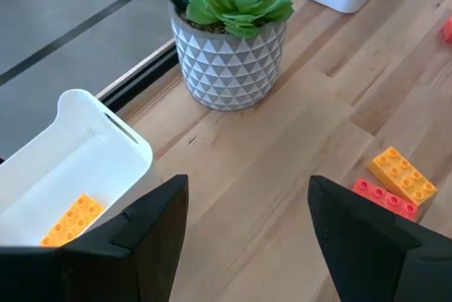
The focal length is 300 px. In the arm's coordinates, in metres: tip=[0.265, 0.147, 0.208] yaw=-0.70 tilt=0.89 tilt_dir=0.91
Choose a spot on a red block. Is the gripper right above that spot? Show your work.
Red block: at (407, 208)
Going straight down, the gripper lands at: (247, 271)
Offset right in the picture ~ 0.165 m
Offset up in the picture ~ 0.057 m
Picture right, in the arm's axes = (cos(yaw), sin(yaw)) = (cos(-0.70), sin(-0.70)) = (0.765, -0.644)
Picture up, in the arm's axes = (-sin(yaw), cos(yaw)) = (0.644, 0.765)
Move = offset right * picture right + offset up * picture up = 0.165 * (0.765, -0.644) + 0.057 * (0.644, 0.765) = (0.163, -0.063) m
Target = tip + move = (0.265, 0.147) + (0.163, -0.063) = (0.428, 0.084) m
Length of the move = sqrt(0.163**2 + (-0.063)**2) = 0.175 m
Lined up (within 0.02 m)? 0.175 >= 0.02, so no
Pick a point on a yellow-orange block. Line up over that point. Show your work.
Yellow-orange block: at (391, 167)
Going straight down, the gripper lands at: (247, 271)
Offset right in the picture ~ 0.160 m
Offset up in the picture ~ 0.101 m
Picture right, in the arm's axes = (cos(yaw), sin(yaw)) = (cos(-0.70), sin(-0.70)) = (0.765, -0.644)
Picture up, in the arm's axes = (-sin(yaw), cos(yaw)) = (0.644, 0.765)
Move = offset right * picture right + offset up * picture up = 0.160 * (0.765, -0.644) + 0.101 * (0.644, 0.765) = (0.187, -0.026) m
Target = tip + move = (0.265, 0.147) + (0.187, -0.026) = (0.452, 0.121) m
Length of the move = sqrt(0.187**2 + (-0.026)**2) = 0.189 m
Already lined up (within 0.02 m)? 0.189 >= 0.02, so no
